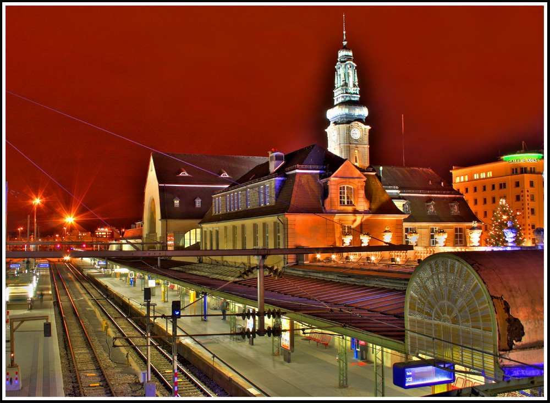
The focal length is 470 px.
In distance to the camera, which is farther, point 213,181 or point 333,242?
point 213,181

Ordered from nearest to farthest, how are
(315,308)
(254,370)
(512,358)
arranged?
(512,358) < (315,308) < (254,370)

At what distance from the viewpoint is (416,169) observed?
6612 cm

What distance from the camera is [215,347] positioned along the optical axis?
3011cm

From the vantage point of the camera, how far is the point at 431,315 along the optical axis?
13898 mm

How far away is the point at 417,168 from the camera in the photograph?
6638 cm

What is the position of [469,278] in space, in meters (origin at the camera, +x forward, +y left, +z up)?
(12.56, -5.17, -2.05)

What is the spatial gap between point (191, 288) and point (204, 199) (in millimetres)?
44498

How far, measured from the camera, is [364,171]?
1736 inches

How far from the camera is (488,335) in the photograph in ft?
39.4

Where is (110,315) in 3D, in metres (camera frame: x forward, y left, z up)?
(45.62, 15.85, -10.99)

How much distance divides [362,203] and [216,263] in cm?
2010

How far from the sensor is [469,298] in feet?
41.4

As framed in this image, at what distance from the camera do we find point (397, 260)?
30.6m

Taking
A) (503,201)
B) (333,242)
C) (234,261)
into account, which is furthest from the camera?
(503,201)

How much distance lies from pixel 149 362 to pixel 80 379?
4584 mm

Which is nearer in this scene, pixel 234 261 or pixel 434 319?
pixel 434 319

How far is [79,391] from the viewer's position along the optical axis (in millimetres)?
22438

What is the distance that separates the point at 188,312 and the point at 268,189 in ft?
43.3

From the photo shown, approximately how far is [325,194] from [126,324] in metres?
20.7

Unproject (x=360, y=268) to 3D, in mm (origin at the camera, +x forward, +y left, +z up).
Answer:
(27188, -4920, -3860)

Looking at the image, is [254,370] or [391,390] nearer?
[391,390]

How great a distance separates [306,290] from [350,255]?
1017 cm
